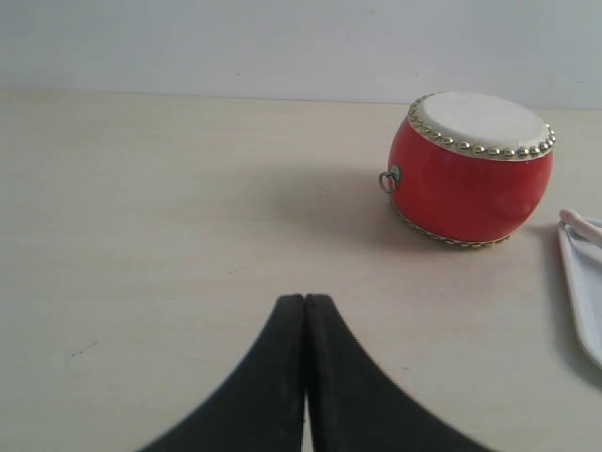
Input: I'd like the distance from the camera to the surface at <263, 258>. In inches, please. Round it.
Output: 15 in, roughly.
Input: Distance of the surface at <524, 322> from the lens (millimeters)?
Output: Maybe 352 mm.
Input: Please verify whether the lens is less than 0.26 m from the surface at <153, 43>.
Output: no
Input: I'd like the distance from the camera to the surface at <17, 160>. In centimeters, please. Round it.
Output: 49 cm.
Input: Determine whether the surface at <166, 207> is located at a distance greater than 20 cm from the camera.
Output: yes
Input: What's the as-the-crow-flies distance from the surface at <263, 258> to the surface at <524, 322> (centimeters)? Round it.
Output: The distance is about 21 cm.
